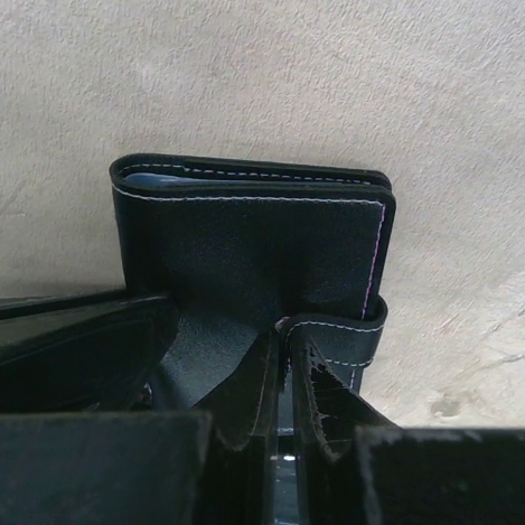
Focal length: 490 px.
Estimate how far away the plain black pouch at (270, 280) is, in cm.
14.8
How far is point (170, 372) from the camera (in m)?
0.172
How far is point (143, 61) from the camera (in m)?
0.119
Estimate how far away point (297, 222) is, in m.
0.135
